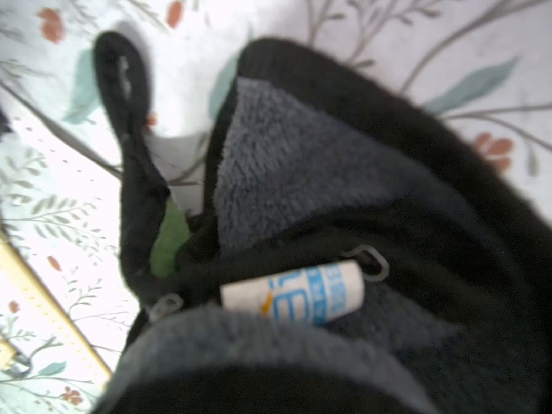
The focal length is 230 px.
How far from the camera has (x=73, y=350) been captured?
0.13 metres

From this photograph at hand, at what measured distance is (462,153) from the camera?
3.13 inches

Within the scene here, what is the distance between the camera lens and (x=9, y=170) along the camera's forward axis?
10.1cm

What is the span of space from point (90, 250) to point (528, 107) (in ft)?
0.60

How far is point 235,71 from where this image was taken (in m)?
0.08

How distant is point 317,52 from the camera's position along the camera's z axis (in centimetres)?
7.7

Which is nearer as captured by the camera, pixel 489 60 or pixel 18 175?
pixel 489 60

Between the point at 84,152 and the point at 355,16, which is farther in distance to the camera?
the point at 84,152

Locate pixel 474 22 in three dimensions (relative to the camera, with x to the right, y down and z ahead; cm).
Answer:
(5.9, -5.1, 7.3)

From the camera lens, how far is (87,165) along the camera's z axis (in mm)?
96

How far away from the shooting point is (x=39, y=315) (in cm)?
12.5

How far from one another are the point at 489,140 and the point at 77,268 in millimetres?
184

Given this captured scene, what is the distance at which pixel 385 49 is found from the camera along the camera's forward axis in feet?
0.25

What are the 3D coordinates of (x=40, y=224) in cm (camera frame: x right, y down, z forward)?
(-12.1, 0.9, 10.8)

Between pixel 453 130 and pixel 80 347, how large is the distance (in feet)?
0.68

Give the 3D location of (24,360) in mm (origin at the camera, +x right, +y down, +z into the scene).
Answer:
(-166, 94, 140)

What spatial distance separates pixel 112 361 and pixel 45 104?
0.13m

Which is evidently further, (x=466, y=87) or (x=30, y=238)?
(x=30, y=238)

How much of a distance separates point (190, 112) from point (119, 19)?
3.9cm

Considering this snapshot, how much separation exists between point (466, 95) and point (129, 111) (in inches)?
4.66

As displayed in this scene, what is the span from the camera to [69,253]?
0.11 meters
